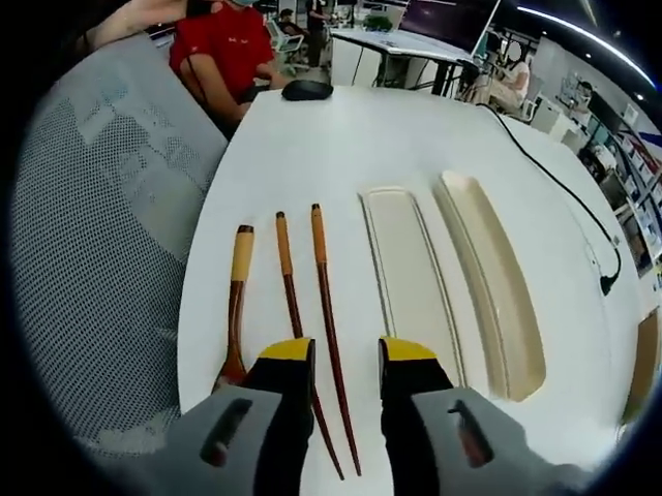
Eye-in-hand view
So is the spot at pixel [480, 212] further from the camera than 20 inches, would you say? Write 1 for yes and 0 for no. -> 0
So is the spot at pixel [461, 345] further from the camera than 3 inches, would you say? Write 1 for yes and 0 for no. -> 1
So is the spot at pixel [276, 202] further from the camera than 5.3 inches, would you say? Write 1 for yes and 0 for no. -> 1
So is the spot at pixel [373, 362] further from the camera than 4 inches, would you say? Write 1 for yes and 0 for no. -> 1
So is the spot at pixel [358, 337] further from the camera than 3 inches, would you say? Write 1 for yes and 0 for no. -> 1
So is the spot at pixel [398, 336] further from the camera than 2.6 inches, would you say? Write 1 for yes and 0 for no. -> 1
